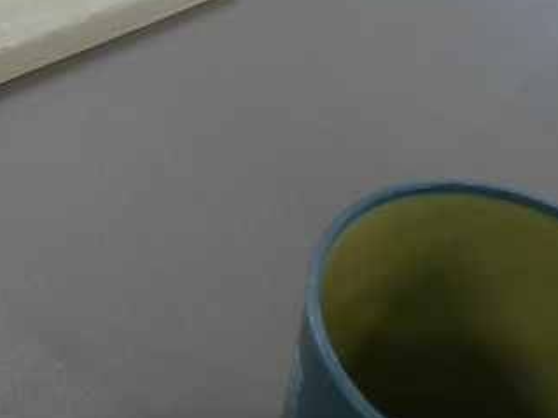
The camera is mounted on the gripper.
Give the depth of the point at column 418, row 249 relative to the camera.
19.9 cm.
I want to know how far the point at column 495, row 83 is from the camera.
42.2 cm.
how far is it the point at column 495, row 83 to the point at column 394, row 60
5.5 cm.
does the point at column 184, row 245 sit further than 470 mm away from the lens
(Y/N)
N.
